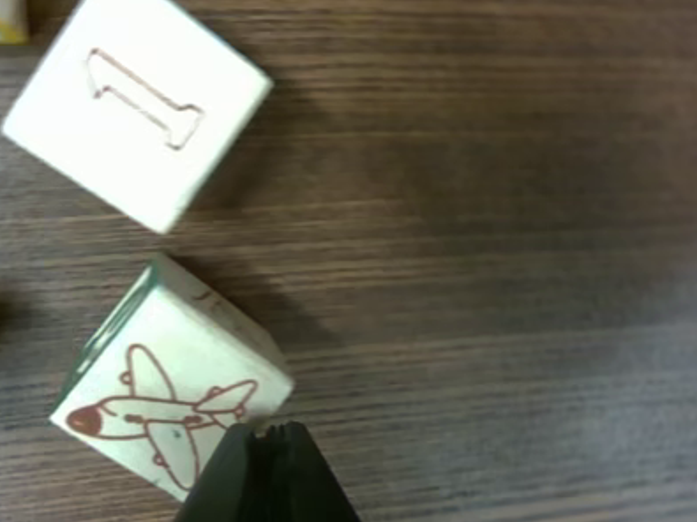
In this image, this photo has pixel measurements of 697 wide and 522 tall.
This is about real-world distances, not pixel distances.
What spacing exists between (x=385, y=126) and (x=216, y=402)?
0.068 meters

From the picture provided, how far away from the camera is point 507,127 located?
0.440ft

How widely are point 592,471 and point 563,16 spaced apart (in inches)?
4.52

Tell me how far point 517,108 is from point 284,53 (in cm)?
5.4

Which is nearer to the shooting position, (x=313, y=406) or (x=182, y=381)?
(x=182, y=381)

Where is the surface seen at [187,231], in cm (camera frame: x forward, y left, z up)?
(11.8, 3.4, 0.6)

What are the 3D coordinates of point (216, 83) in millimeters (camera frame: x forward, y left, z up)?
(85, 20, 27)

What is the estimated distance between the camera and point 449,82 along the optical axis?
128 mm

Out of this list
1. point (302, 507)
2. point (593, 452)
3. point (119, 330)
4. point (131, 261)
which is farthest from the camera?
point (593, 452)

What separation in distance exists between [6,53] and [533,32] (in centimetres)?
11.0

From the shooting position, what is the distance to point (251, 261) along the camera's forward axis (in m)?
0.123

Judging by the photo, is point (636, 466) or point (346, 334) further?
point (636, 466)

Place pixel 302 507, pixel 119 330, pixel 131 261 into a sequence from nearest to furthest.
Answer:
pixel 302 507 < pixel 119 330 < pixel 131 261

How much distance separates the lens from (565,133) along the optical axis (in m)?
0.138

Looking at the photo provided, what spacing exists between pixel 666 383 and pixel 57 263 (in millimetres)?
154

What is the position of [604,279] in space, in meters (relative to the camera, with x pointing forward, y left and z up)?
(0.150, -0.062, -0.004)

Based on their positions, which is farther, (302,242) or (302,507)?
(302,242)

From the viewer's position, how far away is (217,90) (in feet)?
0.281

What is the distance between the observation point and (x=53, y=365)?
0.115 metres

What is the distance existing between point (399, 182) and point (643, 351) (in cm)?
8.1

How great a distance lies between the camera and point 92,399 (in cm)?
9.0

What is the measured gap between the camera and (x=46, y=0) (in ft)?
0.331

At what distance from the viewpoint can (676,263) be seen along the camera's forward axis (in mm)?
155
